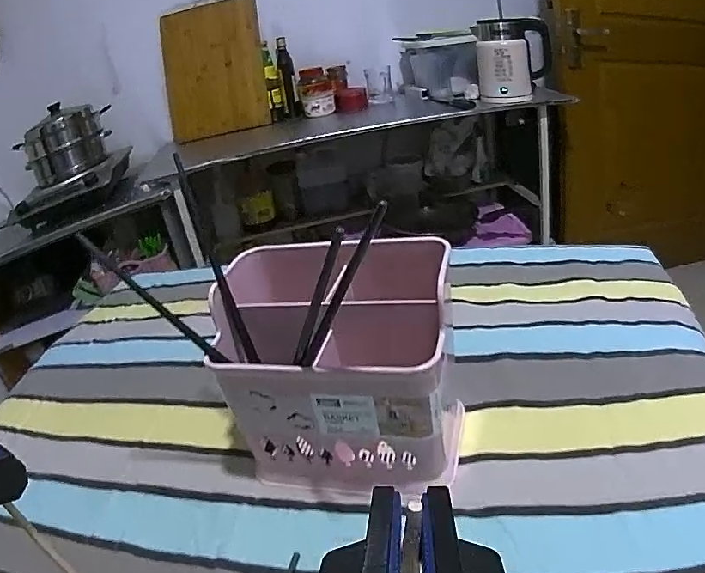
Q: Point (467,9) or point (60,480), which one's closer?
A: Point (60,480)
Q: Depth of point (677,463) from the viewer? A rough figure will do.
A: About 0.3 m
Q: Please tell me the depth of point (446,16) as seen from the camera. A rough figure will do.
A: About 1.6 m
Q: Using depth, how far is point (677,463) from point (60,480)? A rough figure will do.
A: About 0.5 m
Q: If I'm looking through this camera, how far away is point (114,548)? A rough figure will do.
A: About 0.3 m
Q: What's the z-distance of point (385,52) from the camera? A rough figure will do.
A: About 1.6 m
